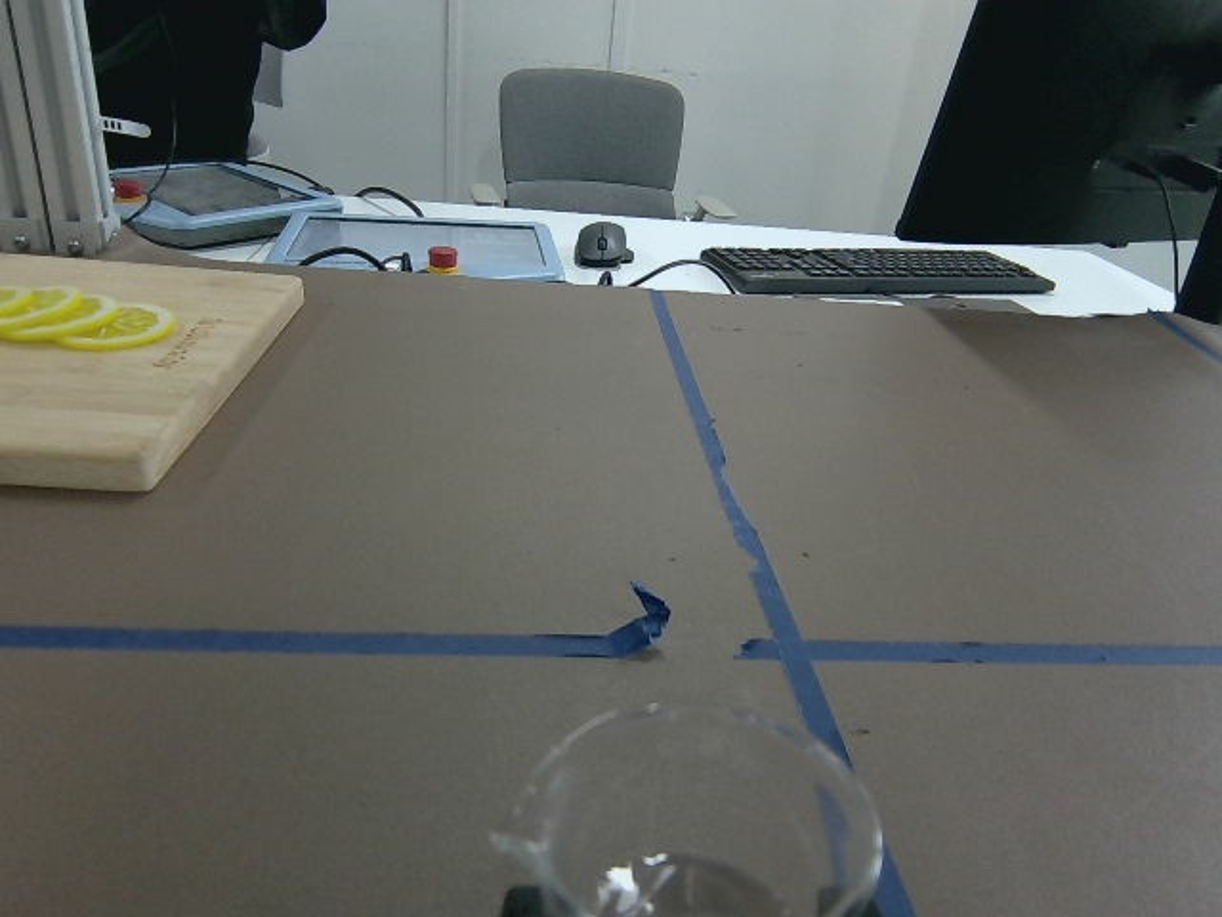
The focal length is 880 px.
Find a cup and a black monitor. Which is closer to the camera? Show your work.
Cup: pixel (669, 810), depth ≈ 22.0 cm
Black monitor: pixel (1079, 119), depth ≈ 71.3 cm
Depths: 22.0 < 71.3
Closer: cup
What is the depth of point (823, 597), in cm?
33.2
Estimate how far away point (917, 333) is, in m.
0.621
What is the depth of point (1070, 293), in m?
1.153
